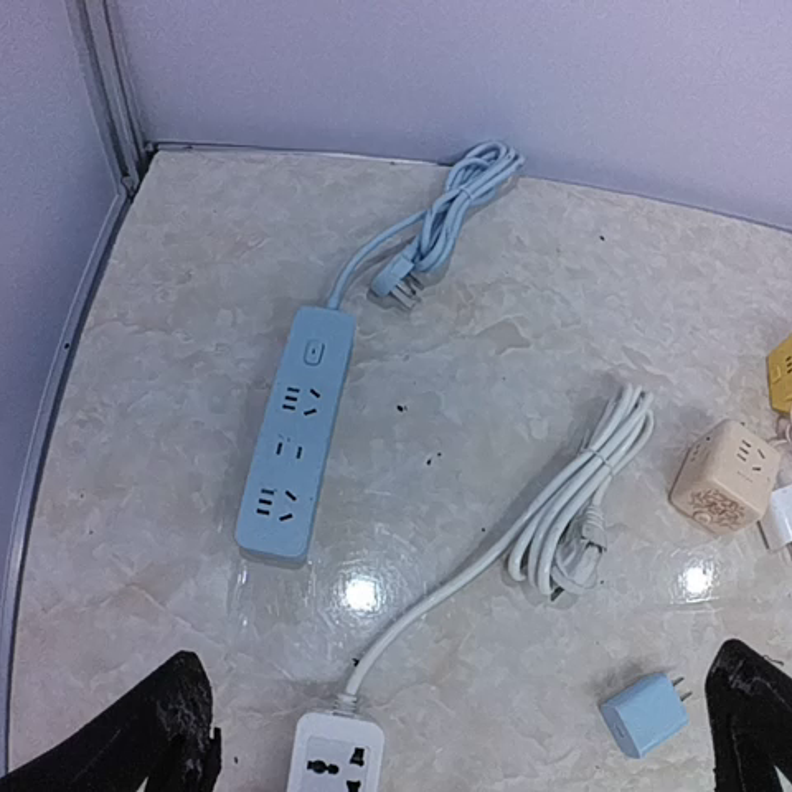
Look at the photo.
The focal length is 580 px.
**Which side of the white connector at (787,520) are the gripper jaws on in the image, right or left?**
left

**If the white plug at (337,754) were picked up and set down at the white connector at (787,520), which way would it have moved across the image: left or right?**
right

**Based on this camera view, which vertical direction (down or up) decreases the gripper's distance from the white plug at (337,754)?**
down

